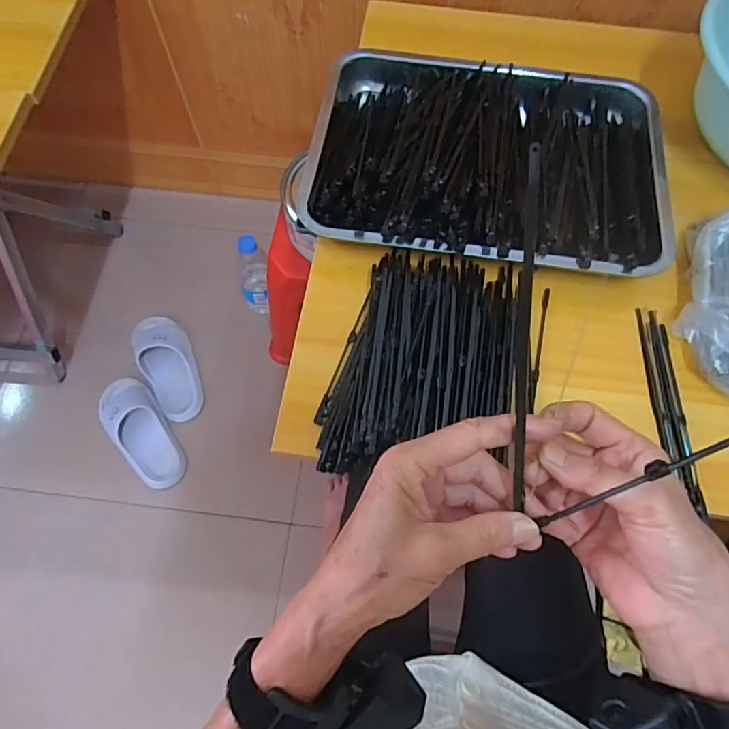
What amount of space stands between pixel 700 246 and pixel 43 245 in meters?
1.136

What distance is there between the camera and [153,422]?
0.906 meters

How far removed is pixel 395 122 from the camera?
499 millimetres

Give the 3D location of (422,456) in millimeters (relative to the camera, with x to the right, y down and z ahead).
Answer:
(28, 44, 242)

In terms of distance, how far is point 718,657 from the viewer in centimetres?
22.9

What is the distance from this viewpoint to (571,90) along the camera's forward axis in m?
0.531

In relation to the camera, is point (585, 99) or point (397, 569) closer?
point (397, 569)

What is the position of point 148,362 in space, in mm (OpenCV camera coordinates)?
(-410, -5, 958)

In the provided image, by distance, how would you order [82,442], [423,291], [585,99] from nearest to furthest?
[423,291] < [585,99] < [82,442]

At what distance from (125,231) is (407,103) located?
0.841 meters

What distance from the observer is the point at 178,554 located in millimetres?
873

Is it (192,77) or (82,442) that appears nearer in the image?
(192,77)

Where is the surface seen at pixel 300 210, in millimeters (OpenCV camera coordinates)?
(-60, -145, 476)

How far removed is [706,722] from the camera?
0.763ft

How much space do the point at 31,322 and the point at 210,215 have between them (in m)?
0.464

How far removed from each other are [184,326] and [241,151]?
0.370 m

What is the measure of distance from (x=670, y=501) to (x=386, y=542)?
0.134 m

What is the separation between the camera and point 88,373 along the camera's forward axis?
1017mm

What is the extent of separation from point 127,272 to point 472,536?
1.077 metres

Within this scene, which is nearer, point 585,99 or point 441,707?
point 441,707

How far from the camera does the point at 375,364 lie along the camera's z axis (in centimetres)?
42.2

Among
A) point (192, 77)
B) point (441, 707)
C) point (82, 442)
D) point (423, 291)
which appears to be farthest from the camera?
point (82, 442)

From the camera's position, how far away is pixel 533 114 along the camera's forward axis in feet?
1.698
